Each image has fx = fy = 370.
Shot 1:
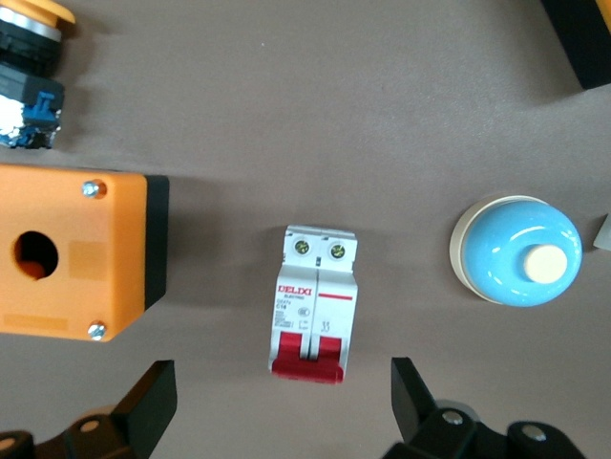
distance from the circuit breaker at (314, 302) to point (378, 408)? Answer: About 12.2 cm.
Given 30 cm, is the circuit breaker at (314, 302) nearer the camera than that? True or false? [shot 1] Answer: True.
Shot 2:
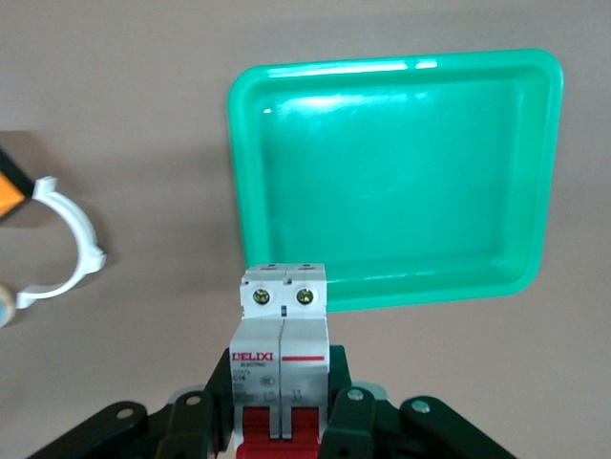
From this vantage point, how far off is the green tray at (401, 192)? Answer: About 41.6 cm.
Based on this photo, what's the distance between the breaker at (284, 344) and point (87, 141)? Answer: About 35.4 cm.
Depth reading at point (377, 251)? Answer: About 43.4 cm.
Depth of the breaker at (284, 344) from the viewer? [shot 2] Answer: About 13.2 cm.
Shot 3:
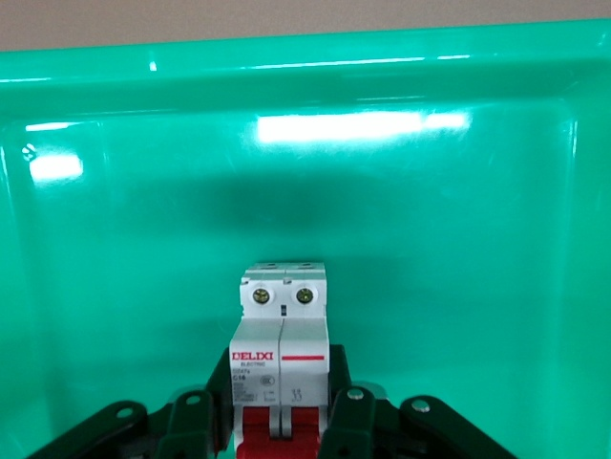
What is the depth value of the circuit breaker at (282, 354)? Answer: About 13.0 cm.
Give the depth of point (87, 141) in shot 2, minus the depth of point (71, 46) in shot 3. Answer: 20.1 cm.
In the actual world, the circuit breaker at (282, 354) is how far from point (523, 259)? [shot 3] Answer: About 13.4 cm.
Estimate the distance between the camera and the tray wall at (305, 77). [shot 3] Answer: About 15.7 cm.
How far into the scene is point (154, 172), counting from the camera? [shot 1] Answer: About 21.9 cm.
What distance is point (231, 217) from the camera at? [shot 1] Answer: About 22.2 cm.
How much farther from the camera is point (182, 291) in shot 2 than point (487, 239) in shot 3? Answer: 24.9 cm.
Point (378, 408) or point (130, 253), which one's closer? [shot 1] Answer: Point (130, 253).
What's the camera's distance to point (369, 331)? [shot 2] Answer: About 46.6 cm.
